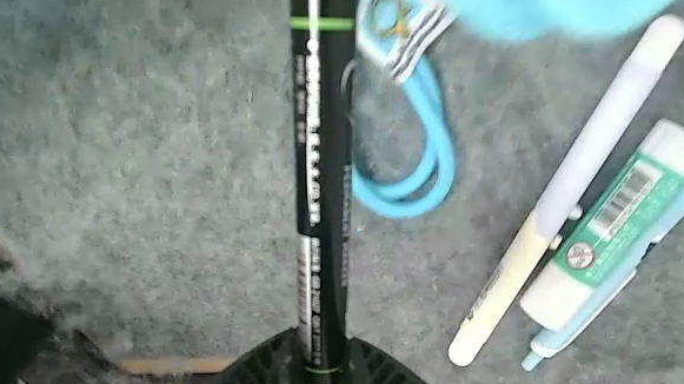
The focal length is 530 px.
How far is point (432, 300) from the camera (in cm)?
22.1
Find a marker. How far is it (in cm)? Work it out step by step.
Location: (638, 75)
Edges: (451, 360), (677, 18)
Size in the image = sqrt((677 - 451)^2 + (360 - 18)^2) = 410 px
Actual size: about 14.8 cm
Depth = focal length * actual size / size in the image = 530 * 14.8 / 410 = 19.1 cm
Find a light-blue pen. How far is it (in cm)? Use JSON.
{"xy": [550, 343], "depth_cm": 22.3}
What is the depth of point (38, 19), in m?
0.17
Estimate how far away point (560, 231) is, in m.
0.20
